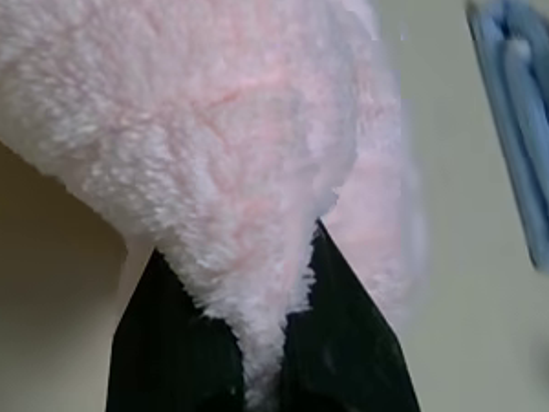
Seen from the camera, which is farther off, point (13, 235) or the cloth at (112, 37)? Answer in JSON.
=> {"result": "point (13, 235)"}
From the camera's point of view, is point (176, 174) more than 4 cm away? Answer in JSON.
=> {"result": true}
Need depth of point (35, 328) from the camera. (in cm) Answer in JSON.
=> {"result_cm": 17.2}
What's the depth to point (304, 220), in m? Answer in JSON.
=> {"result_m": 0.093}
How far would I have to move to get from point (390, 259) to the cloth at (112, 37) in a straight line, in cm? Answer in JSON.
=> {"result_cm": 6.3}
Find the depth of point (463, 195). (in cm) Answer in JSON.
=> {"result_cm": 37.4}
